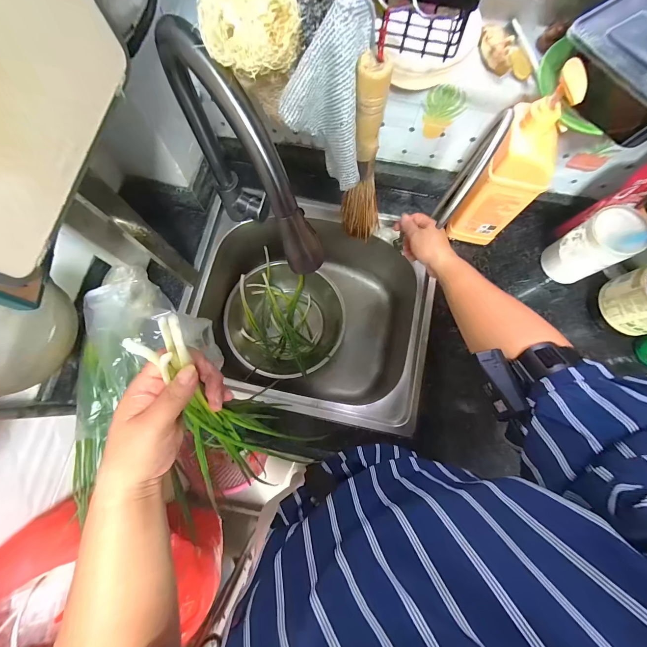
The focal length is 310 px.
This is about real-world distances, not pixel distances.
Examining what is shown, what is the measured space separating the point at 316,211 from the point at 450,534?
0.589 metres

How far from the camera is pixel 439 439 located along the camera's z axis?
49.8cm

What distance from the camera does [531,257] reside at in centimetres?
59.0

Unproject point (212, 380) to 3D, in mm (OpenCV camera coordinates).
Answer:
(-98, 50, 269)

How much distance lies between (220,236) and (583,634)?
65.4cm

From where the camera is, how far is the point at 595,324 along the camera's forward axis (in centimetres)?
55.4

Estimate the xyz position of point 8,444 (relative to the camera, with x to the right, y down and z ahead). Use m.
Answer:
(-0.470, 0.181, 0.452)

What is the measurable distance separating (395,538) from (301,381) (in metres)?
0.457

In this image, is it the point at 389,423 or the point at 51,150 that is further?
the point at 389,423

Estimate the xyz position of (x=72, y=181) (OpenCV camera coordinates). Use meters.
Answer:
(-0.212, -0.120, 0.259)

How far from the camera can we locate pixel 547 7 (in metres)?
0.424

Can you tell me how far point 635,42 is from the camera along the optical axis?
344 millimetres

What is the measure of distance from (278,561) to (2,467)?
1.624ft

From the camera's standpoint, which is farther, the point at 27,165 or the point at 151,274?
the point at 151,274

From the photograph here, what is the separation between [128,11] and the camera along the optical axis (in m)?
0.314

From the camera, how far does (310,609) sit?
0.181 meters

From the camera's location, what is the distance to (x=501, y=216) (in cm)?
50.6

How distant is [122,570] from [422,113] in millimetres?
655

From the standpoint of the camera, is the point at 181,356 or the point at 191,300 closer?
the point at 181,356

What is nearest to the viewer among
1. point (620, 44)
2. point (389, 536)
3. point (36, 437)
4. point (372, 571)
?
point (372, 571)

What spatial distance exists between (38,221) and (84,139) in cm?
8.2

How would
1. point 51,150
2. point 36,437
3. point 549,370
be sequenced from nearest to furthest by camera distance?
point 51,150
point 549,370
point 36,437

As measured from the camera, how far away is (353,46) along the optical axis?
0.235 metres
